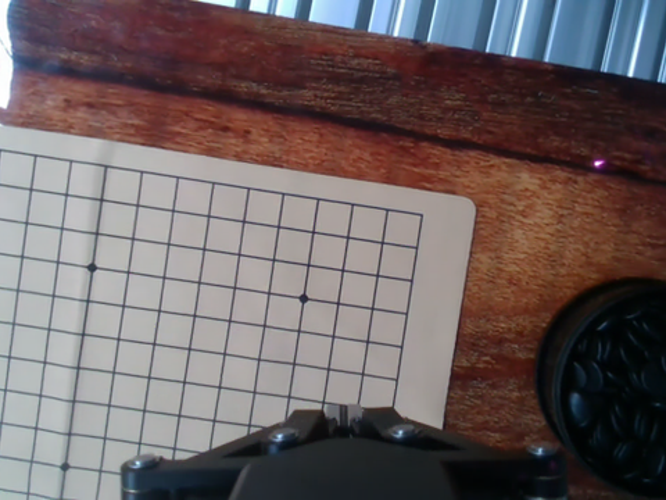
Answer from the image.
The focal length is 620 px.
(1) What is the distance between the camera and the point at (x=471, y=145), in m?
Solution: 0.418 m
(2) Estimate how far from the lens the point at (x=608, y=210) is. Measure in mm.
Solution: 418 mm
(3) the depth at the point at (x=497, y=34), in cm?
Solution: 41.5 cm
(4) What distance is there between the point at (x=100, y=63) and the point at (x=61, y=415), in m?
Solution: 0.237 m
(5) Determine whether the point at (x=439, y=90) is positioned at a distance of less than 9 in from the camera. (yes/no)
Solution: no
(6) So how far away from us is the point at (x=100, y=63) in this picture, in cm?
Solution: 42.1 cm
